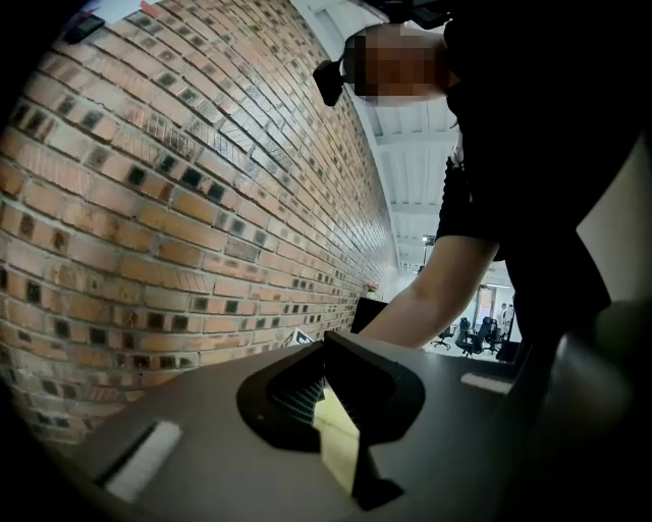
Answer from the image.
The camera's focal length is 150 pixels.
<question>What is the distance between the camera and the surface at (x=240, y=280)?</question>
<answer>46.1 centimeters from the camera.</answer>
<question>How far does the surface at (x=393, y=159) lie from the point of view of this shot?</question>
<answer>The depth is 188.7 centimeters.</answer>
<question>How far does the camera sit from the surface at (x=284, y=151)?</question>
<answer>That's 51.7 centimeters.</answer>
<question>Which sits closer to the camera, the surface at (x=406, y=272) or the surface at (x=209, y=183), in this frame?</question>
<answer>Looks like the surface at (x=209, y=183).</answer>
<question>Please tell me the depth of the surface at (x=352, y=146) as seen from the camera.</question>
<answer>Its depth is about 100.3 centimeters.</answer>
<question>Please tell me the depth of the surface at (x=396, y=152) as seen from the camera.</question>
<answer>The camera is 174.4 centimeters from the surface at (x=396, y=152).</answer>
